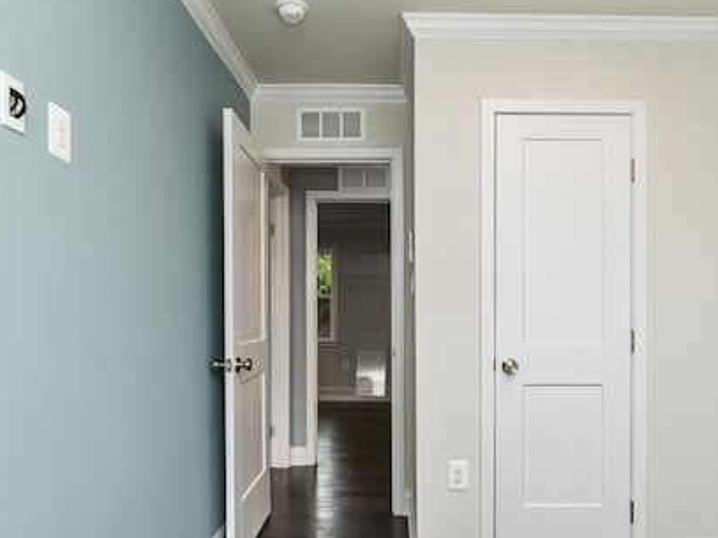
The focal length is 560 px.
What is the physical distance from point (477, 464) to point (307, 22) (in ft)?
6.99

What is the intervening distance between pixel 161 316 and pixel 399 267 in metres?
1.60

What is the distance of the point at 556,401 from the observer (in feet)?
7.96

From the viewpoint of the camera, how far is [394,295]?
3389 millimetres

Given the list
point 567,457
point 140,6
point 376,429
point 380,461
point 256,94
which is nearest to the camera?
point 140,6

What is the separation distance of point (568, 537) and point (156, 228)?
2153mm

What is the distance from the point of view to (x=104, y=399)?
1676 mm

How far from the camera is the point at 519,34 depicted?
2555 mm

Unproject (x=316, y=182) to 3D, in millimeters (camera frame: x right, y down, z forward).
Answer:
(-314, -658, 4453)

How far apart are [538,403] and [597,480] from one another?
436mm

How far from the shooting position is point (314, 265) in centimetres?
454

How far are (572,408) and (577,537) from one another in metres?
0.58

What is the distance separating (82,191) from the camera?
161 cm

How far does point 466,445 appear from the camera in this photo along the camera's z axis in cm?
244

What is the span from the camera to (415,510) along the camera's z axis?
8.39ft

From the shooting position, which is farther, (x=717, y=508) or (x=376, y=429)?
(x=376, y=429)

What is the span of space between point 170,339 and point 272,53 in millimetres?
1610

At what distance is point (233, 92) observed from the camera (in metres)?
3.09

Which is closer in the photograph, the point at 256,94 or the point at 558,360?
the point at 558,360

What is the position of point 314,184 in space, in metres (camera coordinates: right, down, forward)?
(-0.33, -0.64, 4.45)

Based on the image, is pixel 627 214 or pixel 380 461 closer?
pixel 627 214

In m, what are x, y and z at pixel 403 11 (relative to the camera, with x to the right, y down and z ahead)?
(0.20, -1.12, 2.53)

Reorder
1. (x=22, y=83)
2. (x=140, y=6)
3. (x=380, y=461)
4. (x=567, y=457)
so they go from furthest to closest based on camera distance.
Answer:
1. (x=380, y=461)
2. (x=567, y=457)
3. (x=140, y=6)
4. (x=22, y=83)
